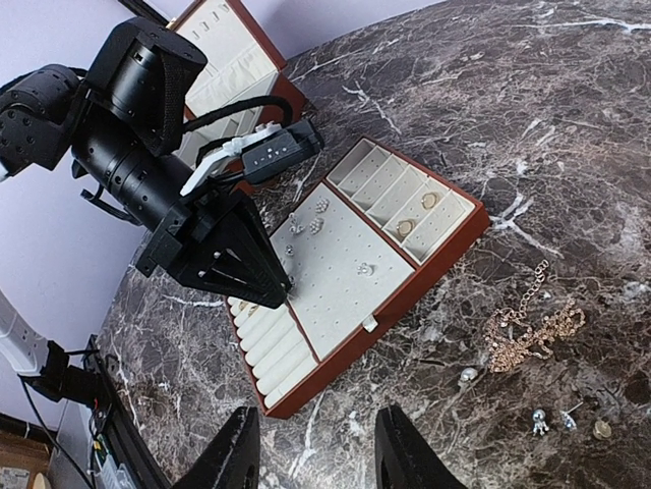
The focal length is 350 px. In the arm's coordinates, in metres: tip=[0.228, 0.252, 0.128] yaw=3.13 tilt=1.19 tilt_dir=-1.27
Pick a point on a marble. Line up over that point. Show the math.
Marble: at (516, 97)
Spot straight below the gripper: (444, 436)
Gap right in the image ~ 0.127 m
Gap up in the image ~ 0.237 m
Image right, in the arm's axes = (cos(yaw), sin(yaw)) = (cos(3.13), sin(3.13)) = (-1.000, 0.012)
Image up, in the arm's axes = (-sin(yaw), cos(yaw)) = (-0.012, -1.000)
Move = gap right * image right + gap up * image up = 0.127 * (-1.000, 0.012) + 0.237 * (-0.012, -1.000) = (-0.130, -0.235) m
New position = tip + move = (0.228, 0.252) + (-0.130, -0.235) = (0.098, 0.017) m
Length of the move = sqrt((-0.130)**2 + (-0.235)**2) = 0.269 m
Lined up already (within 0.02 m)? 0.269 >= 0.02, so no
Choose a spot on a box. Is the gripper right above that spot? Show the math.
Box: at (388, 226)
Spot straight below the gripper: (444, 436)
Gap right in the image ~ -0.011 m
Gap up in the image ~ 0.147 m
Image right, in the arm's axes = (cos(yaw), sin(yaw)) = (cos(3.13), sin(3.13)) = (-1.000, 0.012)
Image up, in the arm's axes = (-sin(yaw), cos(yaw)) = (-0.012, -1.000)
Move = gap right * image right + gap up * image up = -0.011 * (-1.000, 0.012) + 0.147 * (-0.012, -1.000) = (0.009, -0.147) m
New position = tip + move = (0.228, 0.252) + (0.009, -0.147) = (0.237, 0.105) m
Length of the move = sqrt(0.009**2 + (-0.147)**2) = 0.147 m
Lined up (within 0.02 m)? 0.147 >= 0.02, so no
